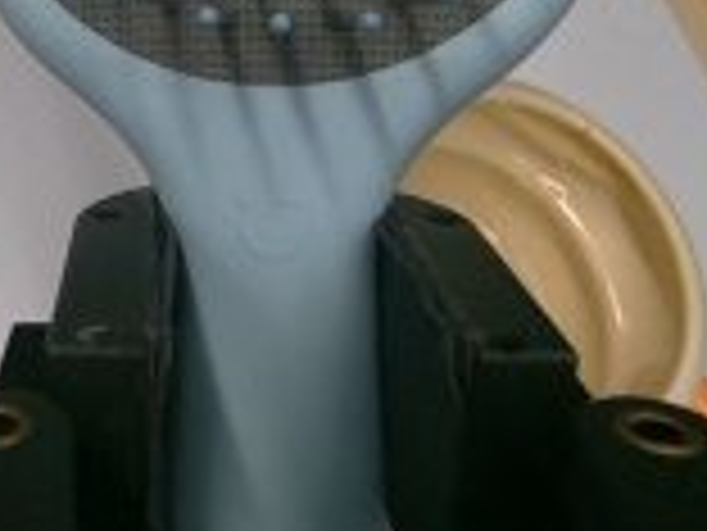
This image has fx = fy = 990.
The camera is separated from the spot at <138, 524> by 6.6 centimetres.
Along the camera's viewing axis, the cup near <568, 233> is 26.2 centimetres out.
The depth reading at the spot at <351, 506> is 7.9 centimetres.
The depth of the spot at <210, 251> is 7.8 centimetres.
